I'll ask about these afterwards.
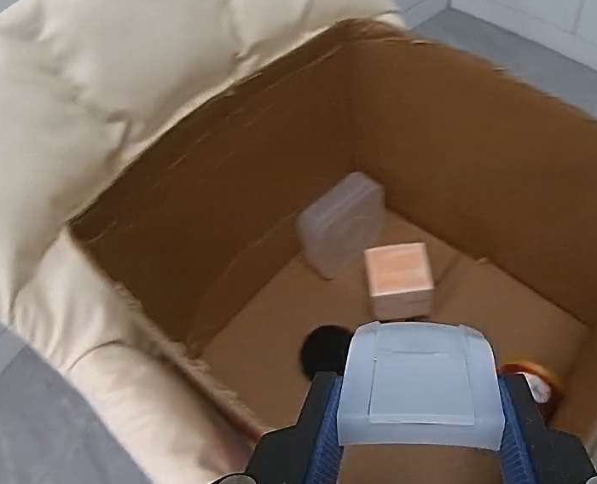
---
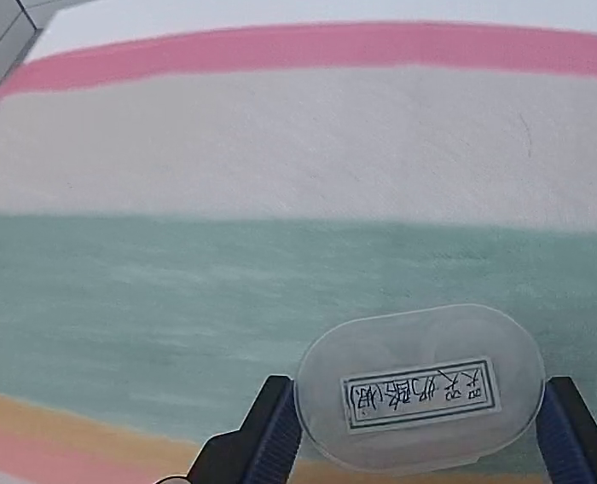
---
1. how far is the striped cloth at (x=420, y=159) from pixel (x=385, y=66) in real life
0.056 m
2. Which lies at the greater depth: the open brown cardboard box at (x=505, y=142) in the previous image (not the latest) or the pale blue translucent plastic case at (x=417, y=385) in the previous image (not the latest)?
That's the open brown cardboard box.
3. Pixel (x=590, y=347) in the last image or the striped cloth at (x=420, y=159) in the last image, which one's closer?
Pixel (x=590, y=347) in the last image is in front.
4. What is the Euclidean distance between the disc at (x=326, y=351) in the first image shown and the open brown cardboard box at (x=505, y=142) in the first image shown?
Estimated: 0.231 m.
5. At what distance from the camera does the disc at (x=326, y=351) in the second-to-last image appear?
0.451 m.
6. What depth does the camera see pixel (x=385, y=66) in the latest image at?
Close to 0.226 m.
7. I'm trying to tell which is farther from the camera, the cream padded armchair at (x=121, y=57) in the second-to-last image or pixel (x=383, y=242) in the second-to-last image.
Pixel (x=383, y=242) in the second-to-last image is the farther one.
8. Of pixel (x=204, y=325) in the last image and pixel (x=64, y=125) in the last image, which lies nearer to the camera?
Should be pixel (x=204, y=325) in the last image.
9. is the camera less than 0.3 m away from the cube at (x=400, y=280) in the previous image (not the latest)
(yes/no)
No.
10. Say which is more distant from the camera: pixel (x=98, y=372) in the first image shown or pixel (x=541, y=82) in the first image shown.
pixel (x=541, y=82) in the first image shown
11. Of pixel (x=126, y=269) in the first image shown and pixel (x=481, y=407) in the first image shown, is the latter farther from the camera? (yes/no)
No.
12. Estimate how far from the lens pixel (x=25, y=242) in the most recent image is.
It's roughly 0.229 m from the lens.
